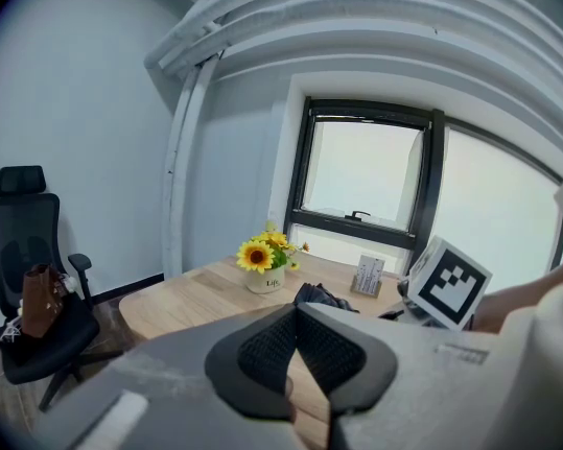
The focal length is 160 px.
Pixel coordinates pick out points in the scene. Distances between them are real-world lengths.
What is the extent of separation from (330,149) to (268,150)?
0.470m

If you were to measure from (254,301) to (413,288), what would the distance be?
388mm

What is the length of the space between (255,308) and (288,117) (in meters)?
0.993

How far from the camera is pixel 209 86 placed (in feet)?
3.402

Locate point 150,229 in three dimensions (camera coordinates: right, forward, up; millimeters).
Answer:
(-1218, 1241, -45)

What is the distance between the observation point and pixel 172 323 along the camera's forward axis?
0.914ft

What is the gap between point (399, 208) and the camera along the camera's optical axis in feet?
2.906

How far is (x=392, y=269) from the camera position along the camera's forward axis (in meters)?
0.924

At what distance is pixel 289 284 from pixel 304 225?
0.652m

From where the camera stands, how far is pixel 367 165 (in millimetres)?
938

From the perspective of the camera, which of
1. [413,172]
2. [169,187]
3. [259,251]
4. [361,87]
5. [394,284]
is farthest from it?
[169,187]

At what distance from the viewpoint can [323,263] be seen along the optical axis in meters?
0.721

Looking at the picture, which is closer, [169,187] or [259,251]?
[259,251]

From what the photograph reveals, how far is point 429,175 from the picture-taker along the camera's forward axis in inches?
27.61

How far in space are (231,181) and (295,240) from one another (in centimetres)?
64.0

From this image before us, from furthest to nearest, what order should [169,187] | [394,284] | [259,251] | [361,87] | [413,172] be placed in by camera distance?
[169,187] > [413,172] > [361,87] > [394,284] > [259,251]

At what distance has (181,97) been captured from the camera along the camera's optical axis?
913 mm

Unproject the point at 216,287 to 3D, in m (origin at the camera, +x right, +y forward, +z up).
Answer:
(-0.194, 0.438, -0.188)

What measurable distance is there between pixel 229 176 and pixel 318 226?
704 millimetres

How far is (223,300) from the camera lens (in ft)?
1.283

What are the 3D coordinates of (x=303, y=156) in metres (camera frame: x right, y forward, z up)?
(0.155, 1.062, 0.495)

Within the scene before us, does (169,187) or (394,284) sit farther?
(169,187)

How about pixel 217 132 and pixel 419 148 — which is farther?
pixel 217 132
